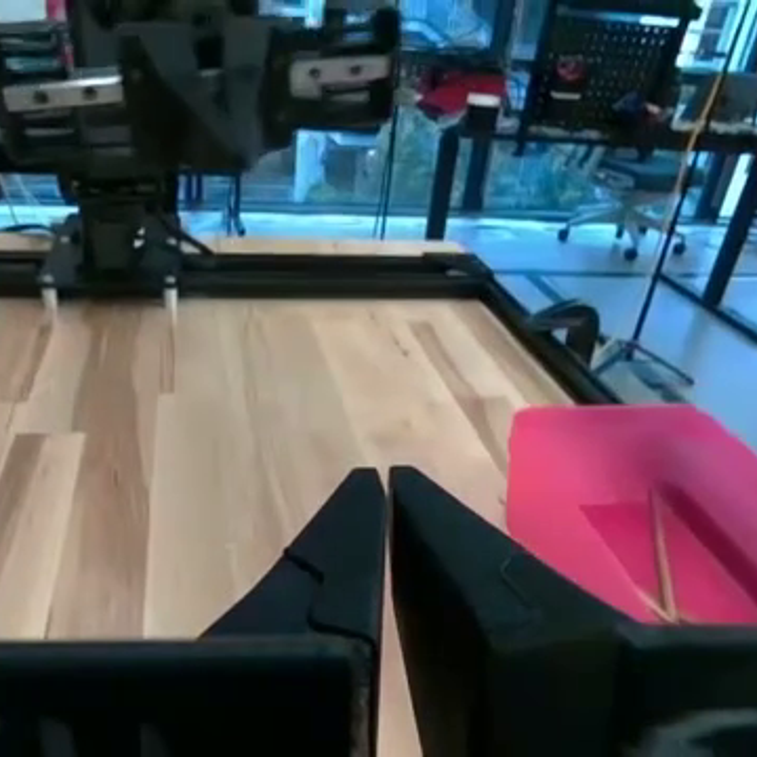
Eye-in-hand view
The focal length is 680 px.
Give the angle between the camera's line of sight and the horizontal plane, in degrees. About 30°
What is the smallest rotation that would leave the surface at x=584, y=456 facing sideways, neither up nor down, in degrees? About 7°
